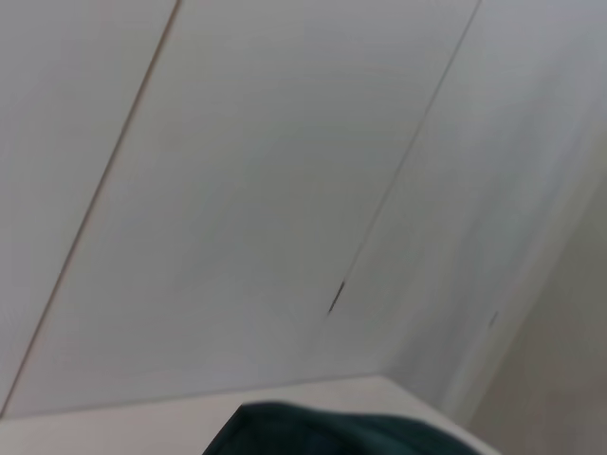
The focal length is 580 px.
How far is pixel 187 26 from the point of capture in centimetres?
38.4

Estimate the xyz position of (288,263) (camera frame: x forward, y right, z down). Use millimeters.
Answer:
(591, -9, 34)

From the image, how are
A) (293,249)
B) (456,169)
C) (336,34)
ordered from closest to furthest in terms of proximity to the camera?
1. (336,34)
2. (293,249)
3. (456,169)

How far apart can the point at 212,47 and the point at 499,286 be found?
101.0 centimetres

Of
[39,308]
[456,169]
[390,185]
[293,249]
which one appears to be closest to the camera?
[39,308]

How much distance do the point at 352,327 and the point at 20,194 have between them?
1.685 feet

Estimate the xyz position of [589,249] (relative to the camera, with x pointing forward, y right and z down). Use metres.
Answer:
(1.592, 0.797, 0.054)

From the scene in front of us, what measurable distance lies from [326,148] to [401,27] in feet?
0.457

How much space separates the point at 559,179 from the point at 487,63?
23.93 inches

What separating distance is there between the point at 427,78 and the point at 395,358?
1.633 feet

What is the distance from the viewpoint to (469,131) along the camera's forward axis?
78.8cm

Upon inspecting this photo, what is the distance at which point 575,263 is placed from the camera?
1.603 meters

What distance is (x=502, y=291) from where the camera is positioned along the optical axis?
1.293 m

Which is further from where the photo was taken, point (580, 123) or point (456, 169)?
point (580, 123)

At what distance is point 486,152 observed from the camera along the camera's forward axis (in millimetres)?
861

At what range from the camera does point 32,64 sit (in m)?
0.321

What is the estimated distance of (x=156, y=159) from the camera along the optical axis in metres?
0.411

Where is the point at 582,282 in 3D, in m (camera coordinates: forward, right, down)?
(1.586, 0.776, 0.144)

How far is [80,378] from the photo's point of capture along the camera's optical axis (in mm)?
447

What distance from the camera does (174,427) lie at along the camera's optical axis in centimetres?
50.7

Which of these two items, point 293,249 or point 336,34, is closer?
point 336,34

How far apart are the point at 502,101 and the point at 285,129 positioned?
459 mm

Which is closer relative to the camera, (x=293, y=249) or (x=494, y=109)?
(x=293, y=249)
